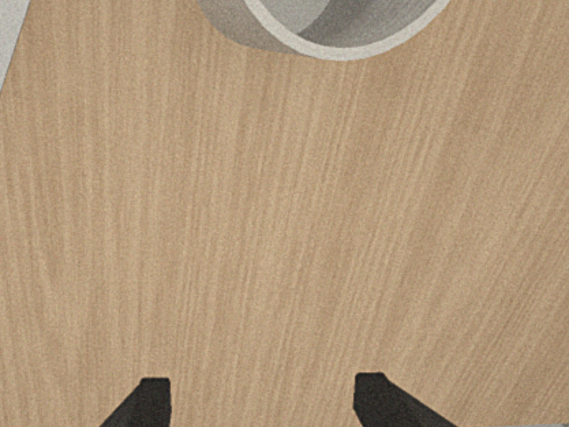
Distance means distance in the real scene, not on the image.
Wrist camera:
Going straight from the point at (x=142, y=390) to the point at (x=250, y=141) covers 14 cm.
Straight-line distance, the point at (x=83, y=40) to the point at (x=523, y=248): 27 cm.
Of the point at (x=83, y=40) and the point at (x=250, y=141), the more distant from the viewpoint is the point at (x=250, y=141).
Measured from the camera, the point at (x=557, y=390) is 36 cm away.
